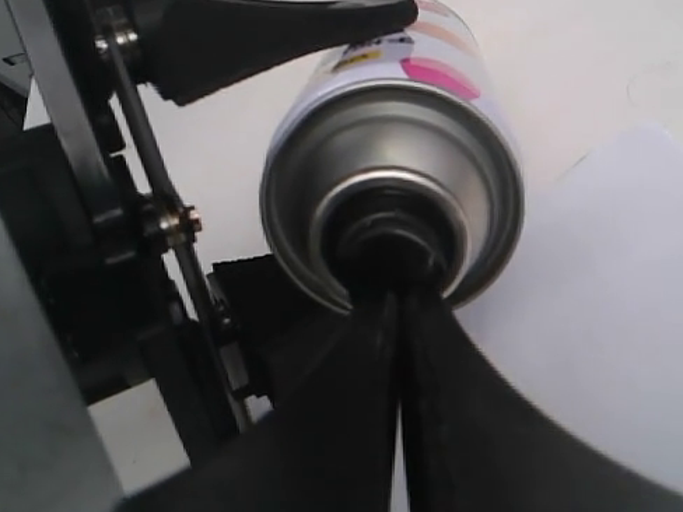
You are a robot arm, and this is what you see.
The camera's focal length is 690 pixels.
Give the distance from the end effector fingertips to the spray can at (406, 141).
Approx. 4.6 cm.
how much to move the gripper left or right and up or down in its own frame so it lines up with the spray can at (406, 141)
Right: 0.2 cm, up: 3.3 cm.
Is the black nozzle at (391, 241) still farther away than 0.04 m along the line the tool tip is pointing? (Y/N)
N.
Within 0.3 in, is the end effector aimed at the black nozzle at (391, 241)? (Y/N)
N.
